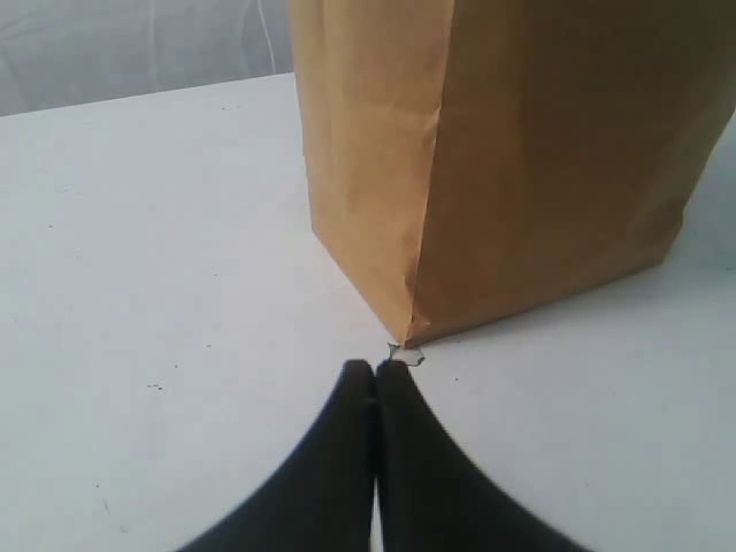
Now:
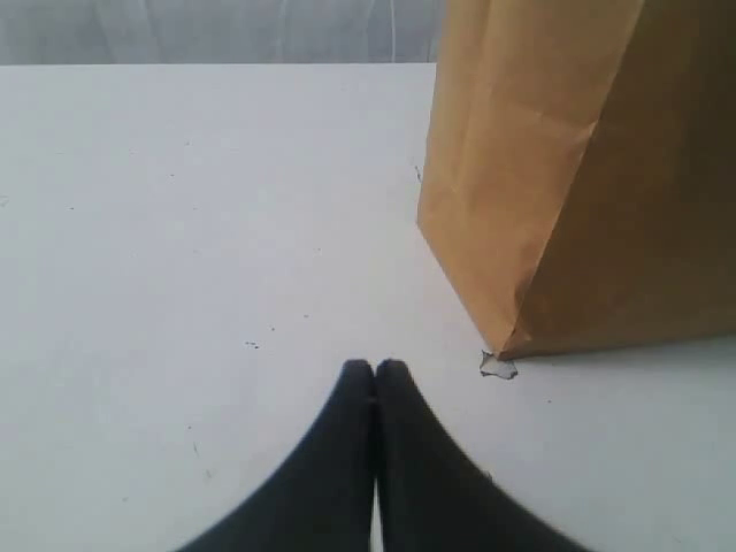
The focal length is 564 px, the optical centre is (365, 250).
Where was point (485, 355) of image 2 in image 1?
[392, 347]
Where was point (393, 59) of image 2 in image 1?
[274, 70]
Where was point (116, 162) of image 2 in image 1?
out of view
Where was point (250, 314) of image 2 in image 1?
[150, 355]
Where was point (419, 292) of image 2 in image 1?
[322, 298]
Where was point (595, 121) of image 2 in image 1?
[438, 107]
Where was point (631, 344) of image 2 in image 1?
[526, 308]
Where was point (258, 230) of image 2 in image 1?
[150, 266]
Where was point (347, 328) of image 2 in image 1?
[254, 348]
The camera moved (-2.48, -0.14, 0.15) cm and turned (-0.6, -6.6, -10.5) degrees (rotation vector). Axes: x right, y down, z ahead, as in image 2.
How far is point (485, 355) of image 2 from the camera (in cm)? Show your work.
In image 1: (392, 347)
Lens distortion: small
Corrected for the turn = (392, 347) rotated by (0.6, 6.6, 10.5) degrees = (439, 351)
Parallax in x = 439 - 485 = -46 px
Pixels from centre = 439 - 365 = 74 px
Depth = (focal length * move right - pixels from centre * move ahead) / parallax = (564 * (-2.48) - 74 * 0.15) / (-46) = (-1398.72 - 11.1) / (-46) = -1409.82 / (-46) = 30.6 cm
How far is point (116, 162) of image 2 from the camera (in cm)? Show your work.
In image 1: out of view, so can't triangulate
Estimated depth ≈ 48.7 cm
